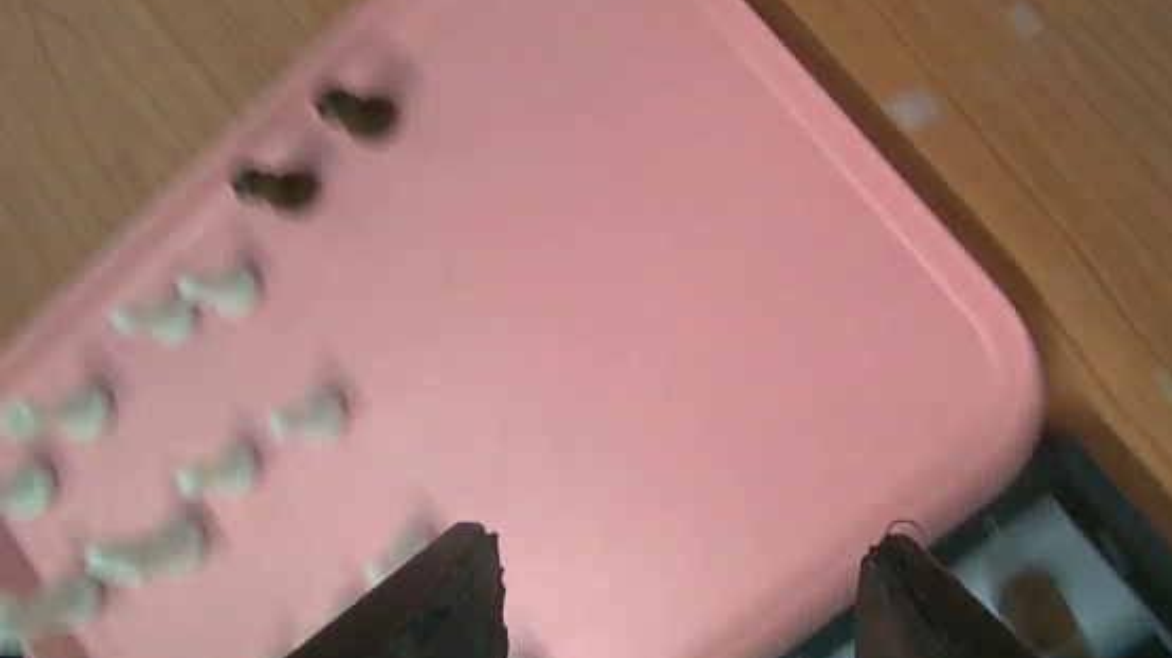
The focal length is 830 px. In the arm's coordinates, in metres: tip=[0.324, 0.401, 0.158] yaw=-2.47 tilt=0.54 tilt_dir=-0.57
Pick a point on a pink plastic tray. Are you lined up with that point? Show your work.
Pink plastic tray: at (642, 324)
Where the gripper would land: (785, 432)
Error right in the image ~ -0.041 m
Error up in the image ~ 0.030 m
Image right, in the arm's axes = (cos(yaw), sin(yaw)) = (cos(-2.47), sin(-2.47)) = (-0.783, -0.622)
Image up, in the arm's axes = (-sin(yaw), cos(yaw)) = (0.622, -0.783)
Move = error right * image right + error up * image up = -0.041 * (-0.783, -0.622) + 0.030 * (0.622, -0.783) = (0.051, 0.002) m
New position = tip + move = (0.324, 0.401) + (0.051, 0.002) = (0.375, 0.403) m
Distance to move = sqrt(0.051**2 + 0.002**2) = 0.051 m
Lined up (within 0.02 m)? 0.051 >= 0.02, so no
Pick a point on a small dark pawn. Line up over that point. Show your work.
Small dark pawn: at (364, 115)
Where the gripper would land: (785, 432)
Error right in the image ~ -0.123 m
Error up in the image ~ 0.093 m
Image right, in the arm's axes = (cos(yaw), sin(yaw)) = (cos(-2.47), sin(-2.47)) = (-0.783, -0.622)
Image up, in the arm's axes = (-sin(yaw), cos(yaw)) = (0.622, -0.783)
Move = error right * image right + error up * image up = -0.123 * (-0.783, -0.622) + 0.093 * (0.622, -0.783) = (0.154, 0.004) m
New position = tip + move = (0.324, 0.401) + (0.154, 0.004) = (0.478, 0.405) m
Distance to move = sqrt(0.154**2 + 0.004**2) = 0.154 m
Lined up before the move (within 0.02 m)? 0.154 >= 0.02, so no
